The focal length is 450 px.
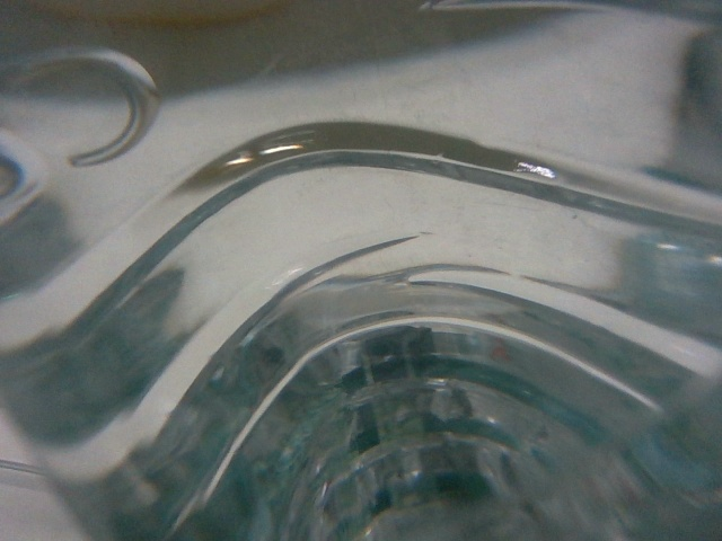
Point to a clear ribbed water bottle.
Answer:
[396, 372]

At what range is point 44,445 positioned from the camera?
14.3 cm

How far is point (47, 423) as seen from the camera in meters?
0.149

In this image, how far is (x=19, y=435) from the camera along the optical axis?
0.463 feet

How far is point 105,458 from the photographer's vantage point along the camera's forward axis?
149 mm

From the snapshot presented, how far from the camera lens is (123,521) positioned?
14.1 centimetres

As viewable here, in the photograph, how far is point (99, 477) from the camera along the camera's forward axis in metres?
0.145

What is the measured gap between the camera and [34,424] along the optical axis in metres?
0.146
